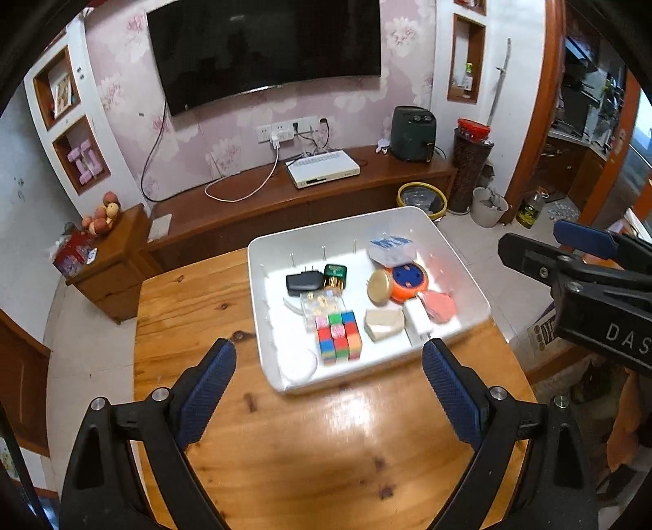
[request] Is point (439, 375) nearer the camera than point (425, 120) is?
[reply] yes
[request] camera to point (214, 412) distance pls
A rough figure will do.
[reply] Measured from the camera, point (214, 412) is 30 cm away.
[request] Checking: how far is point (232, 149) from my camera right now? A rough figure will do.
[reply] The z-distance from the camera to point (232, 149) is 114 cm.
